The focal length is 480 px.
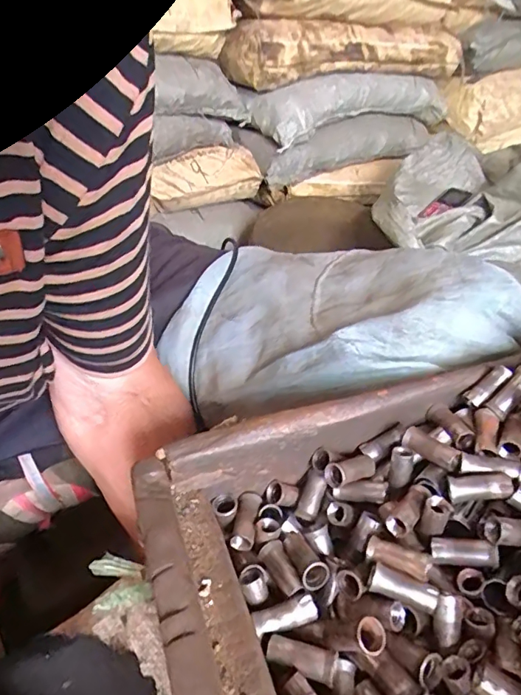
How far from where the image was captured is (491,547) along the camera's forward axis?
185 millimetres

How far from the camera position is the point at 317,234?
2.994 feet

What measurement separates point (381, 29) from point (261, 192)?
1.236 feet

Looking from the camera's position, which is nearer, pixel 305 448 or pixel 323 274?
pixel 305 448

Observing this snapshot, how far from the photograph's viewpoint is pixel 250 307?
348mm

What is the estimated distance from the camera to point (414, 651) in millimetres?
171

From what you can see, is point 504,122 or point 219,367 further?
point 504,122

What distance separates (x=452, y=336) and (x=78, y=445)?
0.25m

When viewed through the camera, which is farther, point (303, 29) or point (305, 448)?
point (303, 29)

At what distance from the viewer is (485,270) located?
11.46 inches

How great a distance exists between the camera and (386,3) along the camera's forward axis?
875 mm

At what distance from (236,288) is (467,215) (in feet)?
2.00

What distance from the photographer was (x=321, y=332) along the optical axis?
30.8cm

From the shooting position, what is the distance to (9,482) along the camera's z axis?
43.8cm

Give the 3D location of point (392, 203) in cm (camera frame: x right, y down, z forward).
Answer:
(22.6, -24.5, 81.8)

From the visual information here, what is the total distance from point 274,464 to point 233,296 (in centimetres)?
16.8

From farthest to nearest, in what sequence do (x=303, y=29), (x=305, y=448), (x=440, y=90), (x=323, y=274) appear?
(x=440, y=90)
(x=303, y=29)
(x=323, y=274)
(x=305, y=448)

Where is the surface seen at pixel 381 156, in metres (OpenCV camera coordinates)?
(0.278, -0.436, 1.096)

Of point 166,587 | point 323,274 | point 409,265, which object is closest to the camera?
point 166,587

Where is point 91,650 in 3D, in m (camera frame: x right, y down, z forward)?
(-0.078, 0.140, 0.221)

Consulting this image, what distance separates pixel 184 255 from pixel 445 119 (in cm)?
97.9

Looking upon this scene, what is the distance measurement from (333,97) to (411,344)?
0.81m

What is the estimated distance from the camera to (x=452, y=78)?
1.08 m
